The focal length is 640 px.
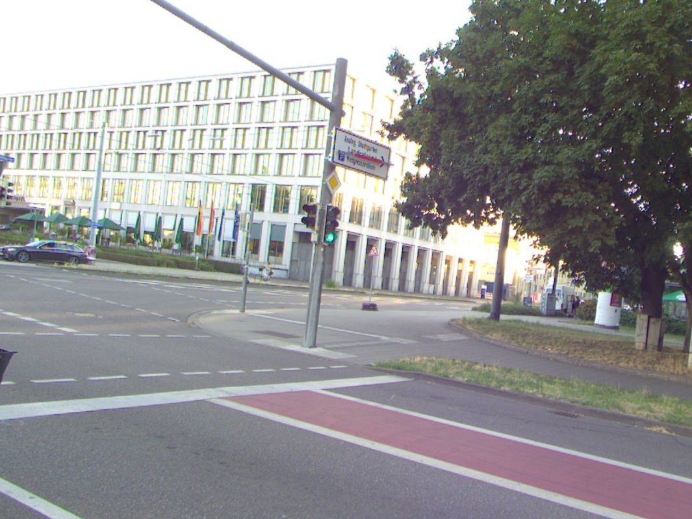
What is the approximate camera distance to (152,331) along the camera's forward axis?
14788 mm

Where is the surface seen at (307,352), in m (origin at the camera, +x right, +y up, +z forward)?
(-0.83, -1.96, 14.16)

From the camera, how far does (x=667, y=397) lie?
38.6 feet

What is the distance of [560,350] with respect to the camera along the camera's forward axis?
17422 millimetres

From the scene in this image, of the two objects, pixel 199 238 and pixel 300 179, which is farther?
pixel 199 238

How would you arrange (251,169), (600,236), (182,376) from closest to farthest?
(182,376) → (600,236) → (251,169)

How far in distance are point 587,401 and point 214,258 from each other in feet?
236

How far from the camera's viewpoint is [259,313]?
876 inches

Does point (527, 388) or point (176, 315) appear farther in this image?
point (176, 315)

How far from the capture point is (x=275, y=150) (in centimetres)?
7466

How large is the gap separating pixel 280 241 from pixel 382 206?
529 inches

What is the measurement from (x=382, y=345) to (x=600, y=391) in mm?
6185

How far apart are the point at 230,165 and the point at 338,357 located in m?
68.1

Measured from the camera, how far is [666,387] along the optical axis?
13.4 metres

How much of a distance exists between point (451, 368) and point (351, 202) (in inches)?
2401

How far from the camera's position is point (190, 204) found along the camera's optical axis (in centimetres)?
8310

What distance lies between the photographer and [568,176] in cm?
1325

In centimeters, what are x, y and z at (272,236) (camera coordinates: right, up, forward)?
(-807, 244, 7392)

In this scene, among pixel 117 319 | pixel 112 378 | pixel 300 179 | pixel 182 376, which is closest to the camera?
pixel 112 378

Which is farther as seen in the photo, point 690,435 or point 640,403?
point 640,403

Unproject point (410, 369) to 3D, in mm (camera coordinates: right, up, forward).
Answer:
(1246, -2052, 12256)

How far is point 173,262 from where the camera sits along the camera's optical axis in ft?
201

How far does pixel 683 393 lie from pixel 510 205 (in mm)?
5886
